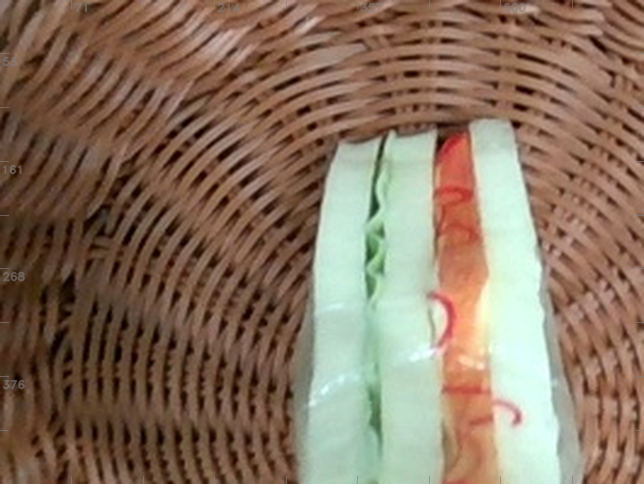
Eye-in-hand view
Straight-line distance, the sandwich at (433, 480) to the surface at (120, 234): 12.8 cm.
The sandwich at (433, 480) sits 17.4 cm from the camera.
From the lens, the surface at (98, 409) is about 27.0 cm away.
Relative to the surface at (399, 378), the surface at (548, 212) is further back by 6.4 cm.
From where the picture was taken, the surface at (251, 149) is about 26.4 cm away.
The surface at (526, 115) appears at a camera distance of 25.5 cm.
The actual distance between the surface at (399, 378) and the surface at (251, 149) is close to 9.7 cm.
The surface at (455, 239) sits 21.3 cm from the camera.
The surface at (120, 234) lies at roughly 26.6 cm from the camera.
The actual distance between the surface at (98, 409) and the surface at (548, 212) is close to 13.7 cm.
